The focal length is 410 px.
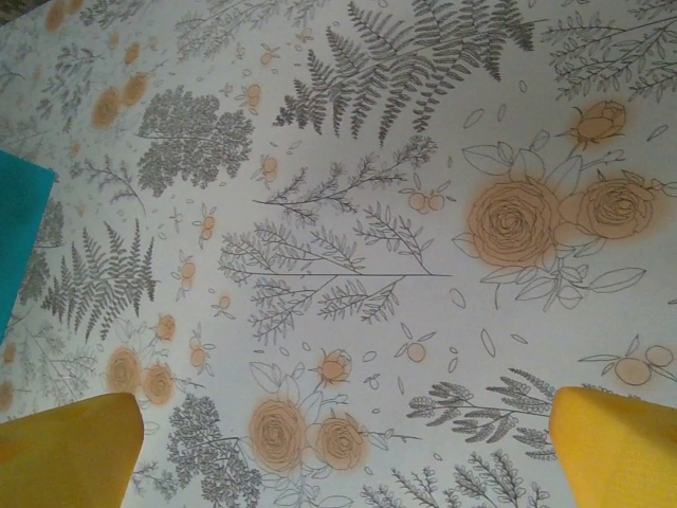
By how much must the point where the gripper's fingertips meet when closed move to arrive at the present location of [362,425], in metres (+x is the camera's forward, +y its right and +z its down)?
(0.121, 0.010, 0.054)

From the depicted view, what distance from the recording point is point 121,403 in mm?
86

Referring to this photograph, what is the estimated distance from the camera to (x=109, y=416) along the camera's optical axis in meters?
0.08

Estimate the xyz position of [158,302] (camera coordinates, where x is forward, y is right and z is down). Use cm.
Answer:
(30.3, -13.5, 3.6)

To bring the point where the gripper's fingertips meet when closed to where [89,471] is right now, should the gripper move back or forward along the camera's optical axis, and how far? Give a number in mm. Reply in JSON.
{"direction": "back", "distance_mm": 18}

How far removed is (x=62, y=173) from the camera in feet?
1.30

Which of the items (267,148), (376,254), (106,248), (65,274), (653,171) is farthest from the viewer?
(65,274)

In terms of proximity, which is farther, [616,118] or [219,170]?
[219,170]

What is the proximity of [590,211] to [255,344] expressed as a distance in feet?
0.63

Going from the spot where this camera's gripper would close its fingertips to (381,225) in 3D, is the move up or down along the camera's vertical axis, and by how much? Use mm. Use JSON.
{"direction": "up", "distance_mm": 51}

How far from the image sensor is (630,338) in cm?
16.5

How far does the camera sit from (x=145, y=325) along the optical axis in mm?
305

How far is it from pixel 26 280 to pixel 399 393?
0.39 m

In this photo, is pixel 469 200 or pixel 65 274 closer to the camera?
pixel 469 200

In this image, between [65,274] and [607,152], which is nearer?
[607,152]

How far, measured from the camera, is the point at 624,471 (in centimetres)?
7.1

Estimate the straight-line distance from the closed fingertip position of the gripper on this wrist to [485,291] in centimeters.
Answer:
12.3

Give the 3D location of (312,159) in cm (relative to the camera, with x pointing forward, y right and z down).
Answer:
(25.4, -1.8, -5.8)

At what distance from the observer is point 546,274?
0.18 metres

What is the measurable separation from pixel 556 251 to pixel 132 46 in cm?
38.9

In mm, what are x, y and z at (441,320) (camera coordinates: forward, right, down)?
(202, 49, 33)

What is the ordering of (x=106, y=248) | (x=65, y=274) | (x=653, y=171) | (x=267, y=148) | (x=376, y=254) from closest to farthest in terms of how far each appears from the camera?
(x=653, y=171) → (x=376, y=254) → (x=267, y=148) → (x=106, y=248) → (x=65, y=274)

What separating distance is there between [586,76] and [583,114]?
0.02 meters

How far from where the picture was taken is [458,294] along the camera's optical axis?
200 millimetres

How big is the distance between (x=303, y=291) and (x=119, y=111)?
26.0cm

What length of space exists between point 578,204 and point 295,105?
6.93 inches

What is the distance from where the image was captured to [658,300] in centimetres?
16.3
